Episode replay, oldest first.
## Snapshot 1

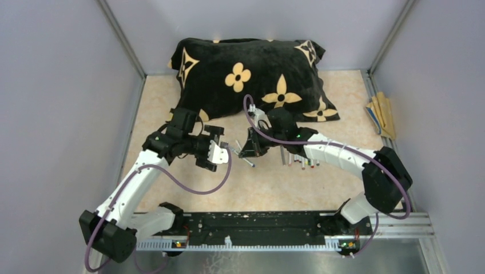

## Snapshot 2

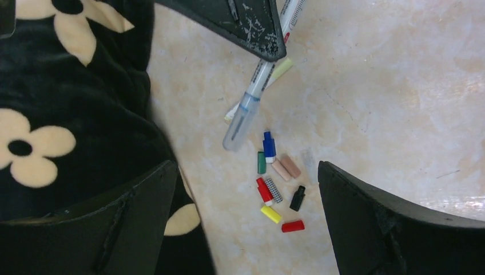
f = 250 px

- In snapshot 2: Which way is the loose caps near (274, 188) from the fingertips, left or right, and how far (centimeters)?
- Right by 3.8 cm.
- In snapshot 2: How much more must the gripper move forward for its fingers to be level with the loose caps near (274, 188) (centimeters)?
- About 8.5 cm.
